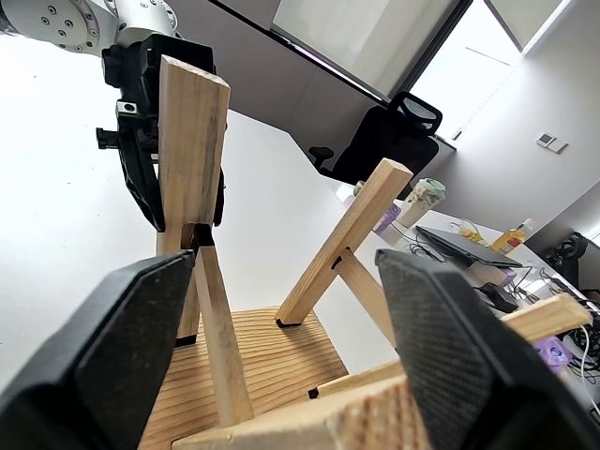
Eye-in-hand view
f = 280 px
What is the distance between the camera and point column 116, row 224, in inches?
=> 12.8 in
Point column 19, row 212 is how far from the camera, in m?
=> 0.282 m
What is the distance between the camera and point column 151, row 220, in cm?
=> 19.4 cm
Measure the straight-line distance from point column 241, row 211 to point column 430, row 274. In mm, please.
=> 402 mm
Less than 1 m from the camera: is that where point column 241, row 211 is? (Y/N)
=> Y
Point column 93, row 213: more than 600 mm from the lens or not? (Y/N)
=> N
